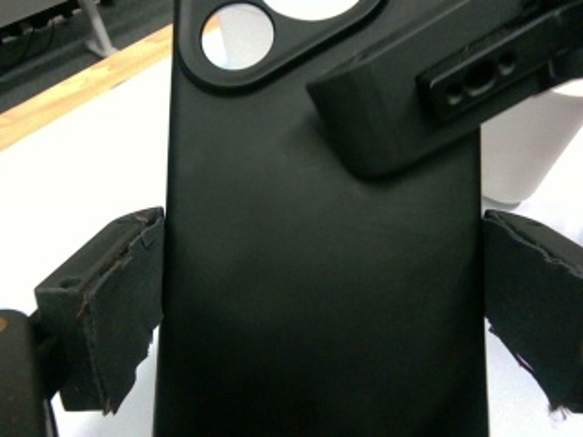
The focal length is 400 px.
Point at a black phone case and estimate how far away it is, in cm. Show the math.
Location: (319, 341)
Edge pixels: (167, 209), (480, 225)
Size in pixels = sqrt((480 - 167)^2 + (225 - 209)^2) = 313 px
True size: about 7.3 cm
Depth = focal length * true size / size in pixels = 400 * 7.3 / 313 = 9.3 cm
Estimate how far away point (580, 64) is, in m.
0.070
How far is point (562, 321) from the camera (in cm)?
6.6
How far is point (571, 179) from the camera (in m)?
0.287
